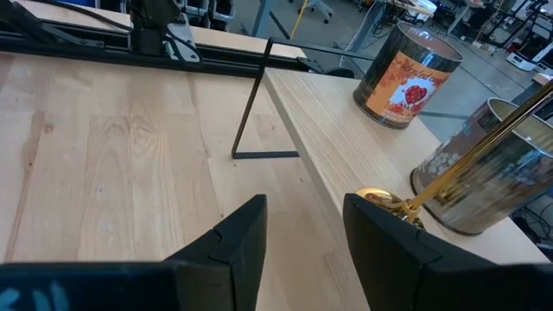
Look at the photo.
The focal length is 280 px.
Whether the gold holder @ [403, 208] is to the gripper's right. Reply YES or NO.
YES.
Is the gripper going to be short of the gold holder even after moving 14 centimetres in the direction it points? Reply YES or NO.
NO.
